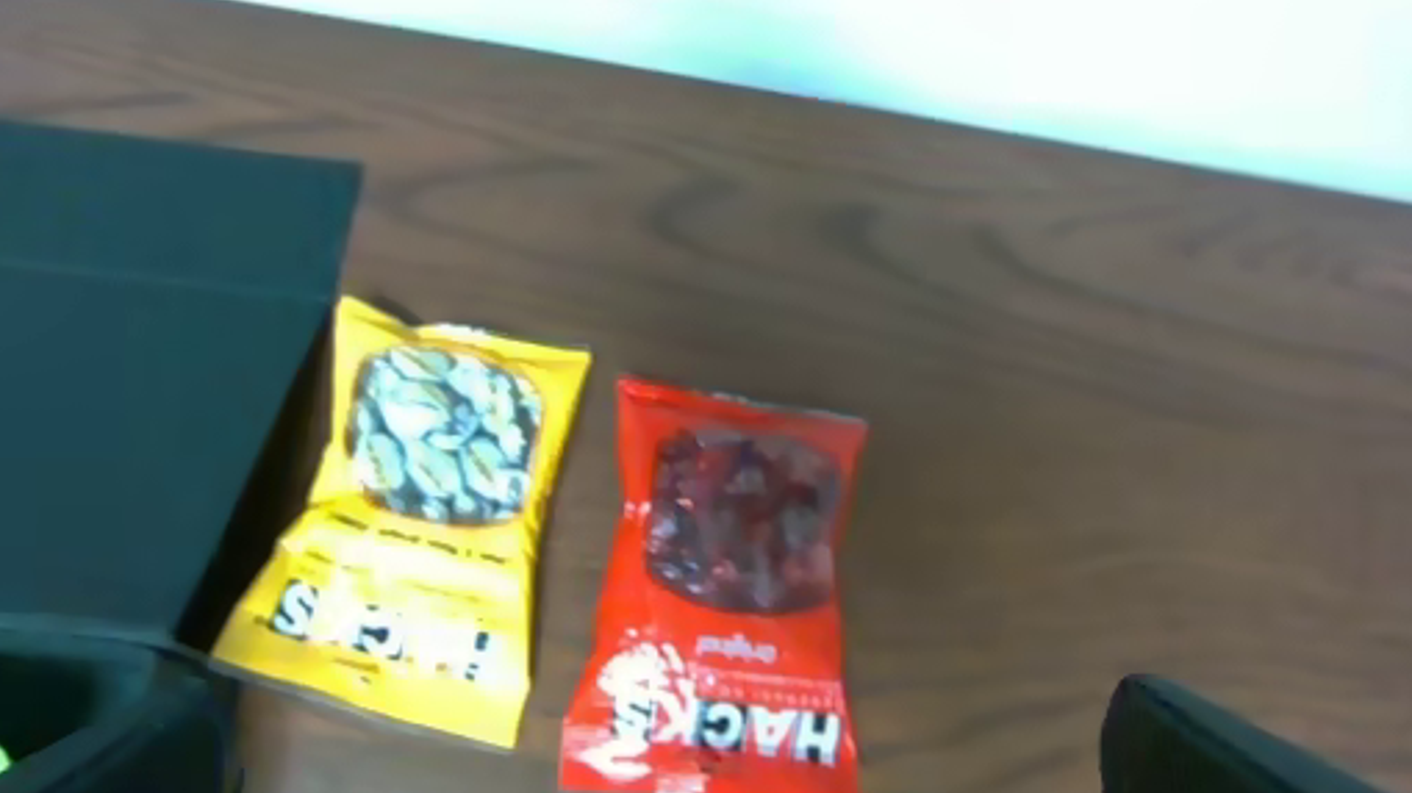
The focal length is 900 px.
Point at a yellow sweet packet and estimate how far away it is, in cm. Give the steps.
Position in the image: (384, 616)
Edge pixels: (361, 707), (461, 329)
Span in the image = √((461 - 361)² + (707 - 329)²) = 391 px
Real span ≈ 16.1 cm
Depth = focal length × real span / span in the image = 900 × 16.1 / 391 = 37.1 cm
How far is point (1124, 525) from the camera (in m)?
0.42
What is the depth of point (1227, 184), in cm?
50.2
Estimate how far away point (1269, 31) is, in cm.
46.6
